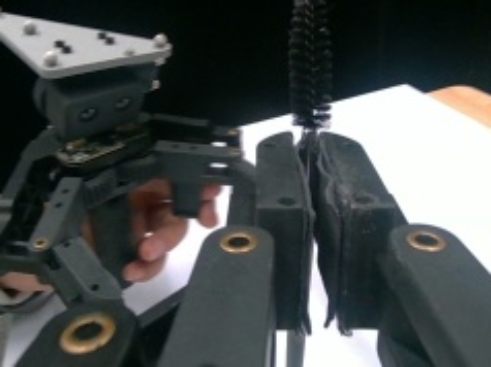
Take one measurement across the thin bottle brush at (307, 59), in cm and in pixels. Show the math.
Physical size ~ 1.1 cm
Edges: (289, 59), (331, 59)
Apparent size = 331 - 289 = 42 px
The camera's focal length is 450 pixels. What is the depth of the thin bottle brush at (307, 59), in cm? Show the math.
Depth = focal length * physical size / apparent size = 450 * 1.1 / 42 = 11.8 cm
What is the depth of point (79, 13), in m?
0.966
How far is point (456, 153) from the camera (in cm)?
47.3
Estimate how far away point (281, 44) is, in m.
1.239
